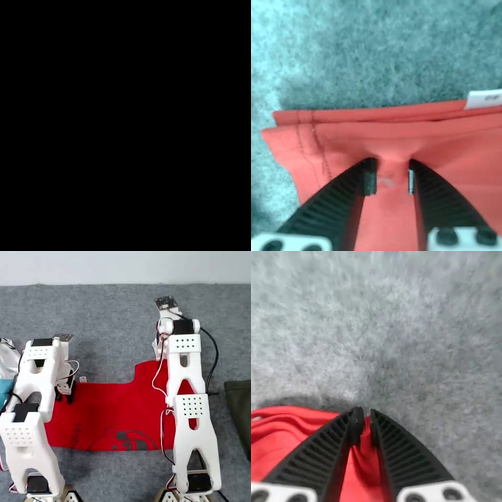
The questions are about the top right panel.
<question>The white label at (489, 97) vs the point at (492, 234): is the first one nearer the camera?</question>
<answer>no</answer>
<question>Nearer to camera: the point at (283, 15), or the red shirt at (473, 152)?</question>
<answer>point at (283, 15)</answer>
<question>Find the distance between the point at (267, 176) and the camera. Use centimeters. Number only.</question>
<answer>13.7</answer>
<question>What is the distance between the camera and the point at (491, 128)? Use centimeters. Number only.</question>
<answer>10.9</answer>
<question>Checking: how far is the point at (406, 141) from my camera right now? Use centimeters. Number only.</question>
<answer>11.6</answer>
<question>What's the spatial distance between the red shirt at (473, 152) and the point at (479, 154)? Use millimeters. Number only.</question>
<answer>4</answer>
